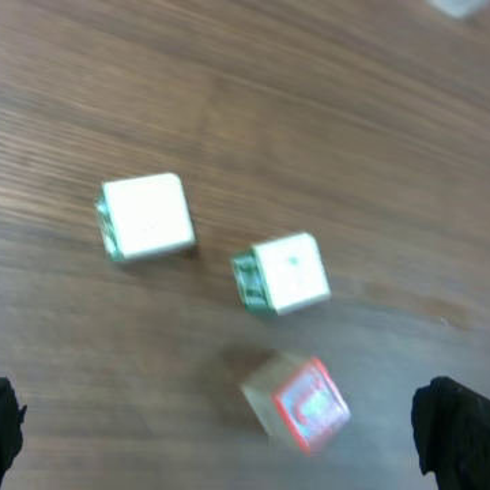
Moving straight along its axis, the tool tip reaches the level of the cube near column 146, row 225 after 9.0 cm.
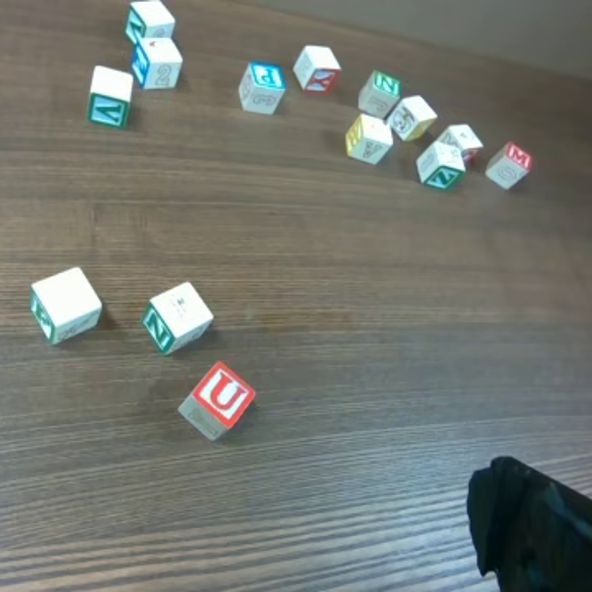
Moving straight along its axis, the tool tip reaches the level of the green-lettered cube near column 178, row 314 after 21.3 cm.
